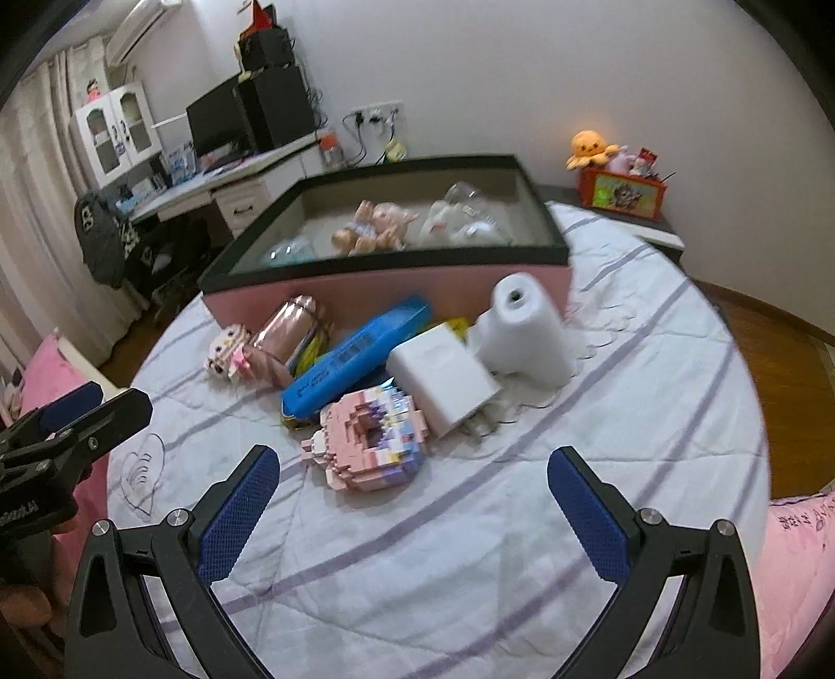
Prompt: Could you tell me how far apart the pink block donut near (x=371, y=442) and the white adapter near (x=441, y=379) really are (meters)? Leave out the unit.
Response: 0.047

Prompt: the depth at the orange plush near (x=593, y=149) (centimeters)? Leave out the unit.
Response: 82.2

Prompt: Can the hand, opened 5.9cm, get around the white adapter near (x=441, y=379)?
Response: yes

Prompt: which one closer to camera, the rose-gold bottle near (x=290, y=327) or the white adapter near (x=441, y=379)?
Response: white adapter

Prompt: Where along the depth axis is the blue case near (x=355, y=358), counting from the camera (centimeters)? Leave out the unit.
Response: 17.8

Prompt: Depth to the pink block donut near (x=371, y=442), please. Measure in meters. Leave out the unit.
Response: 0.156

